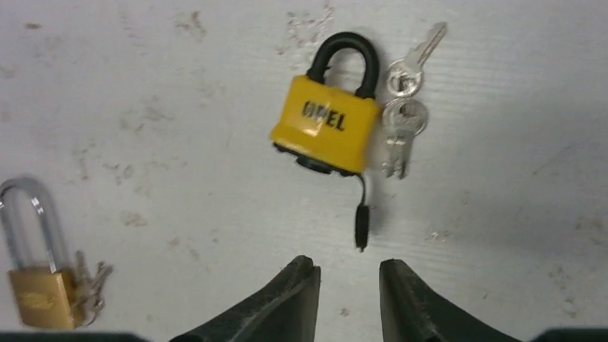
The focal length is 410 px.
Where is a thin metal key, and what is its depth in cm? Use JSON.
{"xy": [403, 118], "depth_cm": 20.6}
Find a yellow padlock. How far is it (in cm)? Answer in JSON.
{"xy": [321, 132], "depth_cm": 19.2}
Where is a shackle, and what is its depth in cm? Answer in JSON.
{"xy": [346, 40], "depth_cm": 19.4}
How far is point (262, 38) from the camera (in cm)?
21.9
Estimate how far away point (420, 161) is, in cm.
21.0
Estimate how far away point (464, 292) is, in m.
0.22
